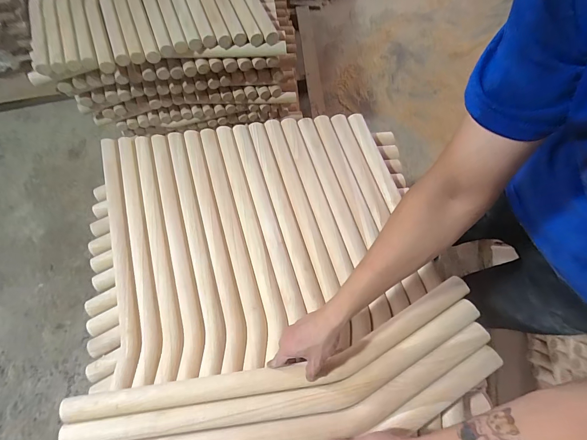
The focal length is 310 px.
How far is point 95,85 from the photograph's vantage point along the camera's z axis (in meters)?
1.000

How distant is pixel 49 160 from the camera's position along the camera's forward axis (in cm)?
181.9

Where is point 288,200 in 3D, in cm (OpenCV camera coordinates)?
(-1.1, -4.3, 67.9)

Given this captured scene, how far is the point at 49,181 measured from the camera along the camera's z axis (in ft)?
5.089

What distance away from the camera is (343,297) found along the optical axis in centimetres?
44.9

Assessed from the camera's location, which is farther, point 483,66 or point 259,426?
point 259,426

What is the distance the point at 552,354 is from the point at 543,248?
81.1cm

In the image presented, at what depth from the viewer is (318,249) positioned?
65.0cm

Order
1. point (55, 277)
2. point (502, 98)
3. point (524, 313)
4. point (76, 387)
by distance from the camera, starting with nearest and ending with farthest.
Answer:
point (502, 98)
point (524, 313)
point (76, 387)
point (55, 277)

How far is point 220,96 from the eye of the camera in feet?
3.706

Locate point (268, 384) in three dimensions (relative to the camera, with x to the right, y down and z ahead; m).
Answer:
(-0.043, 0.284, 0.528)

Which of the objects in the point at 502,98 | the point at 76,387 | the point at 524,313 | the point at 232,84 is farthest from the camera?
the point at 76,387

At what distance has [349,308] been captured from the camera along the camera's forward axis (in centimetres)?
43.7

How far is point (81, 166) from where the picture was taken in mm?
1893

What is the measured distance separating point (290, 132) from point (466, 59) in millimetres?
1274

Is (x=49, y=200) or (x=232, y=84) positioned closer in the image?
(x=232, y=84)

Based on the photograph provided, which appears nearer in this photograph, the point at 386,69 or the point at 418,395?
the point at 418,395

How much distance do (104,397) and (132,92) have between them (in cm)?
95.0

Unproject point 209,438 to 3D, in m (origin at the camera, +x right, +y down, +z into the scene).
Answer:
(-0.138, 0.358, 0.502)

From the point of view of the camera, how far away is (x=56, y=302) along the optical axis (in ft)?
4.629

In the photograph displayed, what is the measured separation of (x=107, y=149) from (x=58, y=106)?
1.516 m

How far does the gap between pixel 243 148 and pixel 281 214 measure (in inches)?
8.03

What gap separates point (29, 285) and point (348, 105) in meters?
1.800
